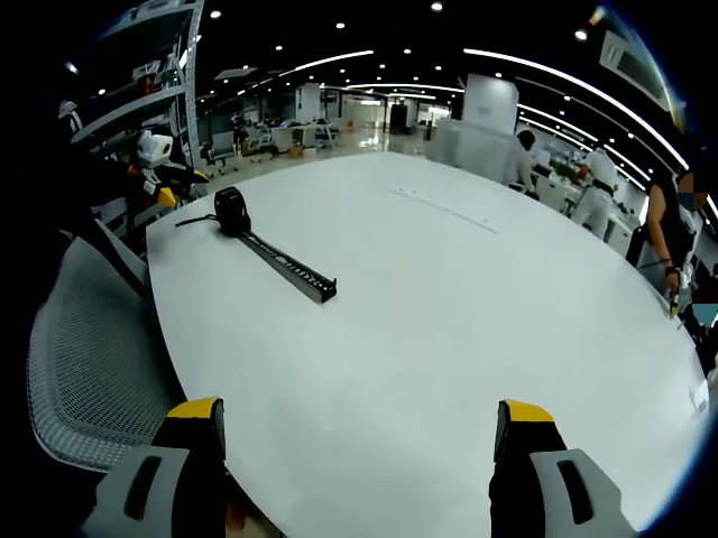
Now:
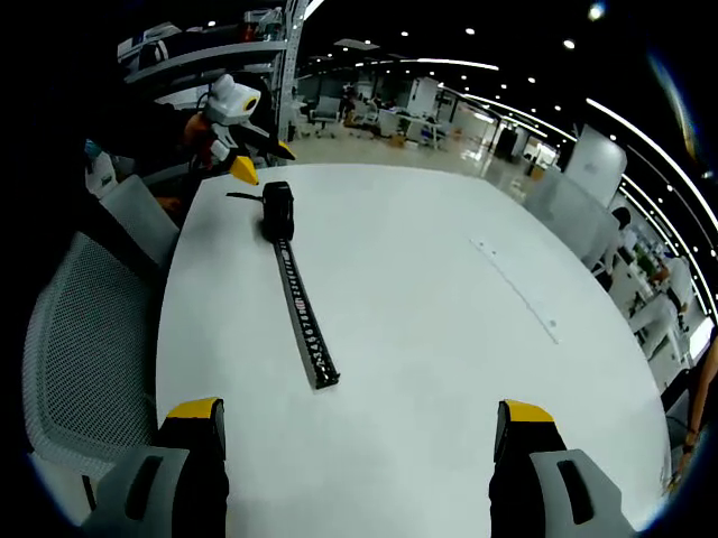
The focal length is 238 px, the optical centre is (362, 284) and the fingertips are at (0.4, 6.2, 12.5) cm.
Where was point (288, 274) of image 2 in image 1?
[262, 247]
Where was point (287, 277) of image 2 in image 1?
[262, 250]
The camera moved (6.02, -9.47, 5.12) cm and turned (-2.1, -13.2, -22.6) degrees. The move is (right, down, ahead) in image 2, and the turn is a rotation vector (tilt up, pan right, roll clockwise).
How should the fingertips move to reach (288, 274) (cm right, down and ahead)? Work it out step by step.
Same point in image 1: (262, 247)
Lens distortion: too large to triangulate
Depth ≈ 31.5 cm
Right of the camera ≈ -10.1 cm
Down from the camera ≈ -1.5 cm
From the fingertips = (right, down, depth) - fingertips = (-10.1, -1.5, 31.5) - (0.4, 6.2, 12.5) = (-10.5, -7.7, 19.0) cm
Between the fingers? no
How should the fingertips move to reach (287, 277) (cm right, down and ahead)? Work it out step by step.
Same point in image 1: (262, 250)
Lens distortion: too large to triangulate
Depth ≈ 30.9 cm
Right of the camera ≈ -10.0 cm
Down from the camera ≈ -1.0 cm
From the fingertips = (right, down, depth) - fingertips = (-10.0, -1.0, 30.9) - (0.4, 6.2, 12.5) = (-10.4, -7.2, 18.4) cm
Between the fingers? no
